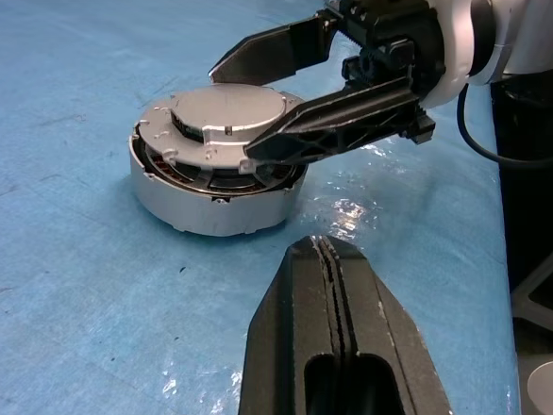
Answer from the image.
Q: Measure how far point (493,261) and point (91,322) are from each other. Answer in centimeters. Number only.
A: 22
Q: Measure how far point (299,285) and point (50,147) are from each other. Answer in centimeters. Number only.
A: 21
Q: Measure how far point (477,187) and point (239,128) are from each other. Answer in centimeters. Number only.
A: 21
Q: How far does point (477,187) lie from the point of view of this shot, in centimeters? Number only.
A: 29
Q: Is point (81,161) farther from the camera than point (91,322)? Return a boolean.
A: true
